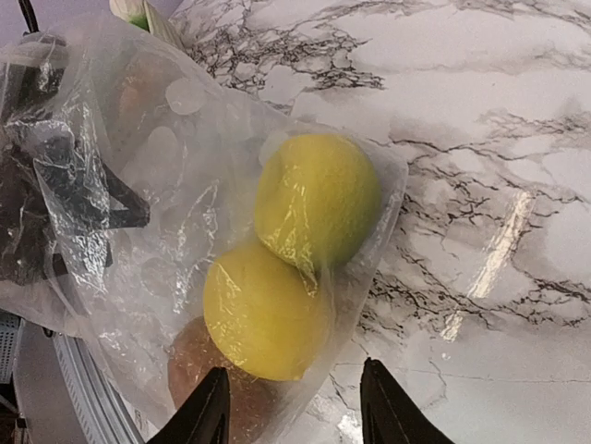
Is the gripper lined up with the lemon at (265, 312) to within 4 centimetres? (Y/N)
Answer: Y
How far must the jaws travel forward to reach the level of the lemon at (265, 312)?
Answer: 50 millimetres
